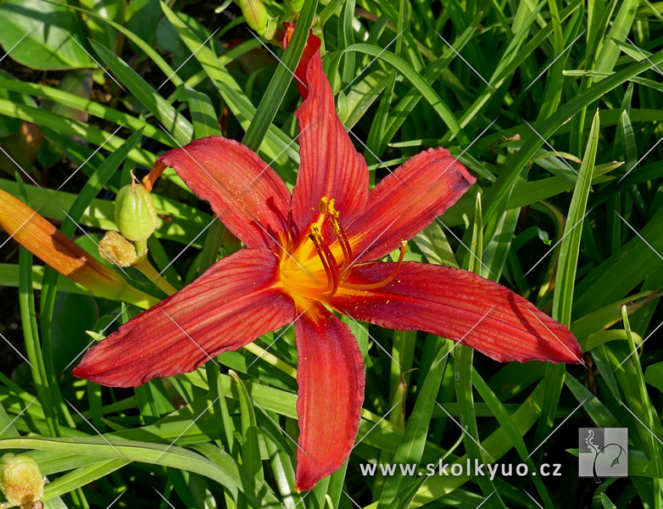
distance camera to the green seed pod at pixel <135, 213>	9.5in
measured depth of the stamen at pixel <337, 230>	10.9in
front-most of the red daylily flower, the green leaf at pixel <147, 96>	the red daylily flower
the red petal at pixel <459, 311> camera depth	10.5in
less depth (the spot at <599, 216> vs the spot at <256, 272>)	the spot at <256, 272>
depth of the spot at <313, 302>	10.9in
